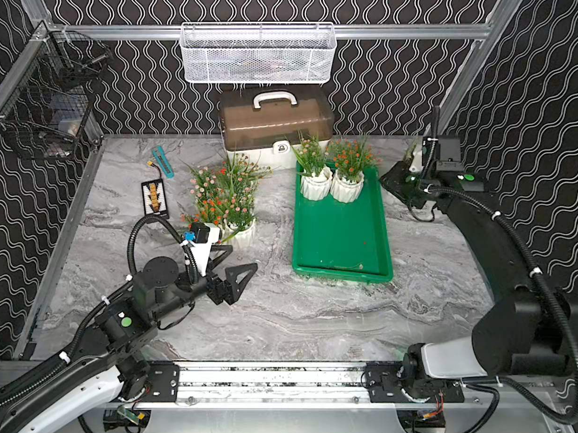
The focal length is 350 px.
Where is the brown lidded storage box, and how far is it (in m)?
(265, 123), 0.968 m
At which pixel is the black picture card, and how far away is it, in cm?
(156, 208), 102.3 cm
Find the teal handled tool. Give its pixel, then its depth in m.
(168, 168), 1.129 m
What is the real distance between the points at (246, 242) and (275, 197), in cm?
18.9
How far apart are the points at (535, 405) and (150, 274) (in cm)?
54.0
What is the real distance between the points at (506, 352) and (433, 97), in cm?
89.7
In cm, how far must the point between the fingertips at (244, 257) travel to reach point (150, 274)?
21.9
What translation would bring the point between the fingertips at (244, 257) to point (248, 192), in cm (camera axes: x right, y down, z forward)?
1.0, -12.3, 18.3
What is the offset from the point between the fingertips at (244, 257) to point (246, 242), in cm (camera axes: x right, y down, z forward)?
0.4, 1.3, 22.6
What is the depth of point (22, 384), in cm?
47.1
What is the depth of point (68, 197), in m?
1.09
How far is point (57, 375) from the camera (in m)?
0.49
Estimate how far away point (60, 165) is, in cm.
104.3
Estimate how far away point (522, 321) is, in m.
0.42
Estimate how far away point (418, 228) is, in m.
1.02
